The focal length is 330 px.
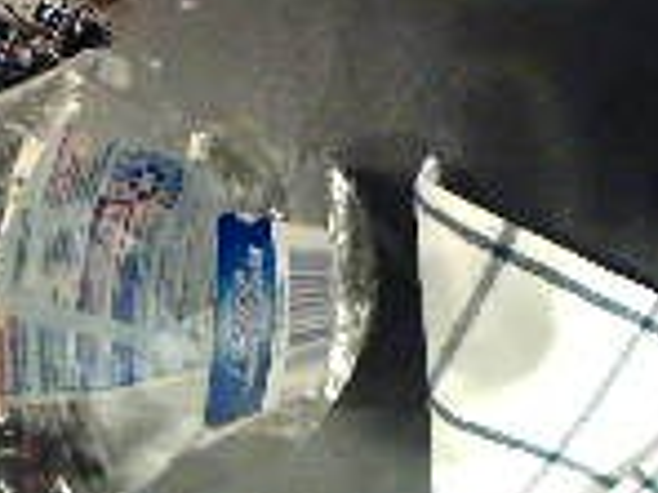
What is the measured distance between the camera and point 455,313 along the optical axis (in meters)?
0.10

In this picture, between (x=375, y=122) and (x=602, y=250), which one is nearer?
(x=602, y=250)

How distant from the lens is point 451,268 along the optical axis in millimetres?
99

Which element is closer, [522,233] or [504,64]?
[522,233]

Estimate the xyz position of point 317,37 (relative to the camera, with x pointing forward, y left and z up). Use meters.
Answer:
(0.161, 0.005, 0.114)

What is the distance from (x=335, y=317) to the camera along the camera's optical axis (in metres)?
0.10

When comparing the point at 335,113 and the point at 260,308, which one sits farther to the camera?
the point at 335,113

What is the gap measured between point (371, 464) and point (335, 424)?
2.4 cm

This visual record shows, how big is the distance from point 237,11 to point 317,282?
0.717 feet

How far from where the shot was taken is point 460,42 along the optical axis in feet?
0.41

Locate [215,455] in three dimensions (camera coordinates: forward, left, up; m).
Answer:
(0.180, 0.063, -0.127)

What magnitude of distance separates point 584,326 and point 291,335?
83 mm

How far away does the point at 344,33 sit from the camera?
0.500 feet

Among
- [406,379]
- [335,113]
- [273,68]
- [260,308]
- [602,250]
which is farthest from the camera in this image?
[273,68]

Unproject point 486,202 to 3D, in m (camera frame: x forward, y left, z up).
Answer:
(0.118, -0.059, 0.014)

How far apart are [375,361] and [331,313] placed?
0.05 meters

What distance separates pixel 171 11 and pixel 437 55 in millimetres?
280

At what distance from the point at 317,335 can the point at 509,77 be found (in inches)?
4.66

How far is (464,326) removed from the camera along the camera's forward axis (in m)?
0.10

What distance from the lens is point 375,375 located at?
136mm

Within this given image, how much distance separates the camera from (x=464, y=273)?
0.316 feet

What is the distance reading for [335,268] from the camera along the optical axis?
0.10 metres

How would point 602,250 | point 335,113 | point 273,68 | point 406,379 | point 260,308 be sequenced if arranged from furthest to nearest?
point 273,68
point 335,113
point 406,379
point 602,250
point 260,308
